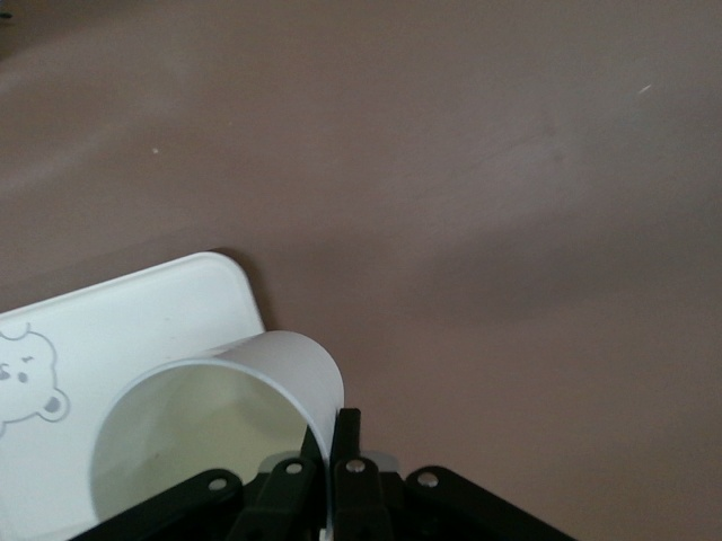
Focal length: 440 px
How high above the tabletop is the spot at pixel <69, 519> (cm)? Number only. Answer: 0.0
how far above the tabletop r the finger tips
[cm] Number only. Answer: 19.5
